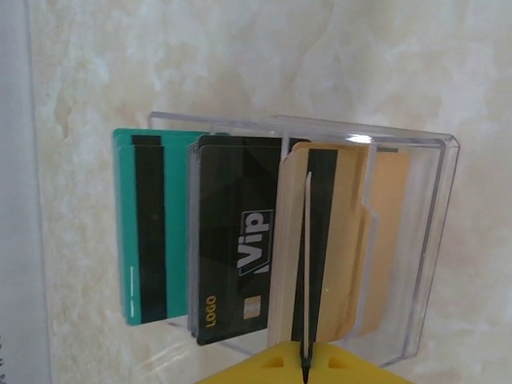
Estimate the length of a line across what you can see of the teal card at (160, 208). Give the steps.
Physical span ≈ 9.1 cm
Endpoints: (160, 130), (160, 320)
Span in pixels = 320 − 130 = 190 px
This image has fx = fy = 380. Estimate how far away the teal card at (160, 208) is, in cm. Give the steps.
Distance = focal length × physical span / span in pixels = 380 × 9.1 / 190 = 18.2 cm
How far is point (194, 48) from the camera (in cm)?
22.9
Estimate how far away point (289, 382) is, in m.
0.072
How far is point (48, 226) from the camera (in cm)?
39.8
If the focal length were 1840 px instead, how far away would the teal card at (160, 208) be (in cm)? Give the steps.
Distance = focal length × physical span / span in pixels = 1840 × 9.1 / 190 = 88.1 cm
